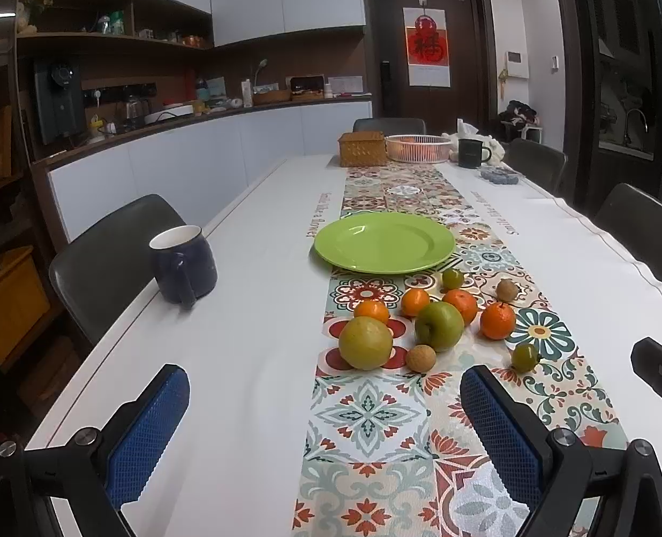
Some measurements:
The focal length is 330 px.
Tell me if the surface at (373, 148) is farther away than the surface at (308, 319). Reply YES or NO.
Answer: YES.
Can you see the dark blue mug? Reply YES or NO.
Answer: YES.
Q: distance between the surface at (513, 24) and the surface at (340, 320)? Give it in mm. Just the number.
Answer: 2727
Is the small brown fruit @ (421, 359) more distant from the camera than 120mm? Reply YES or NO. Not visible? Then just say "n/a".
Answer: YES.
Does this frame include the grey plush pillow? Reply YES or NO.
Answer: NO.
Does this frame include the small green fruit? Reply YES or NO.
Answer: YES.
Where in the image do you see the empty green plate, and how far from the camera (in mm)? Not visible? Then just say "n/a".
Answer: (385, 243), 530mm
